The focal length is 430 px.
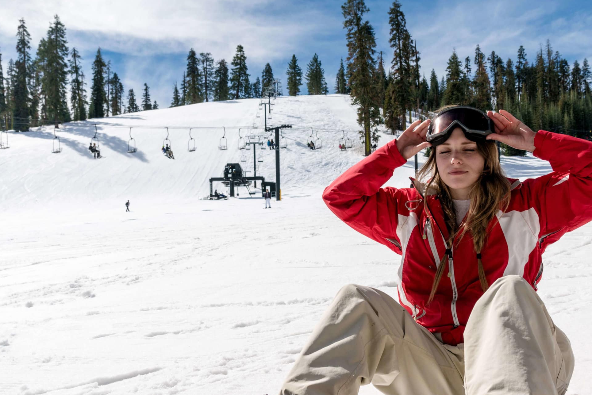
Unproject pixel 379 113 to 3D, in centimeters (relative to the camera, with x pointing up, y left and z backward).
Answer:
(726, -723, -3693)

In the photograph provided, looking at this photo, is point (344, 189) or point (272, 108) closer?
point (344, 189)

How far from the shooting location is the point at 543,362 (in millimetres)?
1255

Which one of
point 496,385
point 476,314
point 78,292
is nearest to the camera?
point 496,385

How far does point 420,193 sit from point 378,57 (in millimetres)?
49735

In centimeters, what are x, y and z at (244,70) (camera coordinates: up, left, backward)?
(2075, 839, -7117)

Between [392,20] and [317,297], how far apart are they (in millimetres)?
41813

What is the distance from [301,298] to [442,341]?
2.39m

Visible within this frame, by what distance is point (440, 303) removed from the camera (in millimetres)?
1800

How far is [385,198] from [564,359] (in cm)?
101

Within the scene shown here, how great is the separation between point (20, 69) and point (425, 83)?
48332 mm

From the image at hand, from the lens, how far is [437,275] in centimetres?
180

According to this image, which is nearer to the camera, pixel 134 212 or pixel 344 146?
pixel 134 212

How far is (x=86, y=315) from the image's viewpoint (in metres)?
3.86

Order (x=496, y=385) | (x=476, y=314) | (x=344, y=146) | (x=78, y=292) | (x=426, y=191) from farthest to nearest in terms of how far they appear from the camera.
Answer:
(x=344, y=146) → (x=78, y=292) → (x=426, y=191) → (x=476, y=314) → (x=496, y=385)

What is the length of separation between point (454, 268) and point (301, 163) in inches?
1273

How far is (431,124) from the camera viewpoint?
2.11 m

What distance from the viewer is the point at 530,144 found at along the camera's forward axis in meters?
1.97

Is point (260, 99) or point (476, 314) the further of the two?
point (260, 99)

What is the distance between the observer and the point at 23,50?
48.6 m

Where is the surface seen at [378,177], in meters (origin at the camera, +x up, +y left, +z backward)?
(0.10, -0.41, -2.15)

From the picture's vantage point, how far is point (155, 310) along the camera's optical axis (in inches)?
154

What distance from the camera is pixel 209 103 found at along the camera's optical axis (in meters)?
57.3
